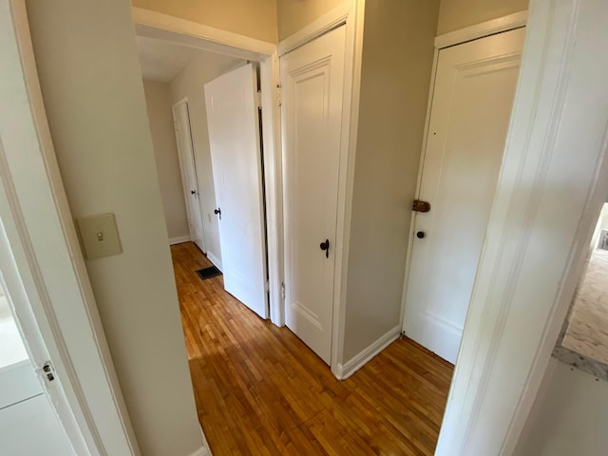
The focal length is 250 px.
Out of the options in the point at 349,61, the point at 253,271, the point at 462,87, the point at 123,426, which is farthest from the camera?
the point at 253,271

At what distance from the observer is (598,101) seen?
0.38 metres

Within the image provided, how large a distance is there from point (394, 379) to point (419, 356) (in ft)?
1.03

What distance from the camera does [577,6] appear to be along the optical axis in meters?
0.38

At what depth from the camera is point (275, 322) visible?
2195 mm

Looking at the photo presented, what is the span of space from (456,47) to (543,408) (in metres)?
1.67

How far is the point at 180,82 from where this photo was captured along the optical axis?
319cm

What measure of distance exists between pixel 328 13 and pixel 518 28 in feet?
2.93

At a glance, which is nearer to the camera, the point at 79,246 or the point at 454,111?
the point at 79,246

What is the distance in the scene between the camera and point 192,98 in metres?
2.90

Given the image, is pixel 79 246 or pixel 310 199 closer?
pixel 79 246

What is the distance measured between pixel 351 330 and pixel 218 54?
247 centimetres

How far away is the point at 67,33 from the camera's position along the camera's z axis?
0.62m

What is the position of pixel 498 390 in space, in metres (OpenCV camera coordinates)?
(0.45, 0.38, 0.58)

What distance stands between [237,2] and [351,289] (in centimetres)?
177

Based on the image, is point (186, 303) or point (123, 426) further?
point (186, 303)

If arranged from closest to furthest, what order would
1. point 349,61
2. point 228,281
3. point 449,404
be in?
point 449,404 < point 349,61 < point 228,281

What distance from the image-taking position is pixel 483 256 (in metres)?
0.55

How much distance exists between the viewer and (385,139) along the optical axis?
1.39 m

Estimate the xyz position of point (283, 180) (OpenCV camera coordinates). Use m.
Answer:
(-0.15, -0.34, 1.79)

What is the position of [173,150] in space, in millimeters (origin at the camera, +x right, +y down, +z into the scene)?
(-2017, -1196, 3861)

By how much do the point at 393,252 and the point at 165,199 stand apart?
141 inches

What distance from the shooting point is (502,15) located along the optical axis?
3.96 feet
